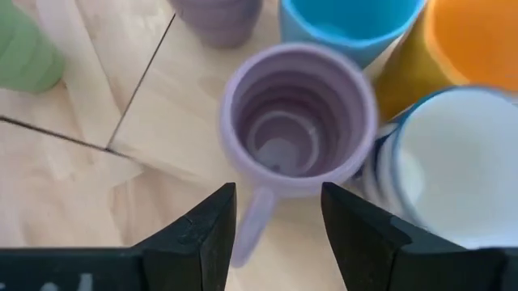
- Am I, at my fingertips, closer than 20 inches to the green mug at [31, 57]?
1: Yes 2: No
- 1
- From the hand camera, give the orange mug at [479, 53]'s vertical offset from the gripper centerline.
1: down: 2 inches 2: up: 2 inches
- 2
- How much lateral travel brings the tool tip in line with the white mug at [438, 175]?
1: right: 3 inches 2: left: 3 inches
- 1
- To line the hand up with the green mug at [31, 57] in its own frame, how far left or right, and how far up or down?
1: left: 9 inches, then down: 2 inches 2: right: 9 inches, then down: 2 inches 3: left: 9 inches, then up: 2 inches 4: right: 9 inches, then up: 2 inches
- 3
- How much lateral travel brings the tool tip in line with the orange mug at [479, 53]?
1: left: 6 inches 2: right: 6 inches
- 2
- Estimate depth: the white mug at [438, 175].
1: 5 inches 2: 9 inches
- 1
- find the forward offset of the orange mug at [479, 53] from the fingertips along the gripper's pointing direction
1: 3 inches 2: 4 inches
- 2
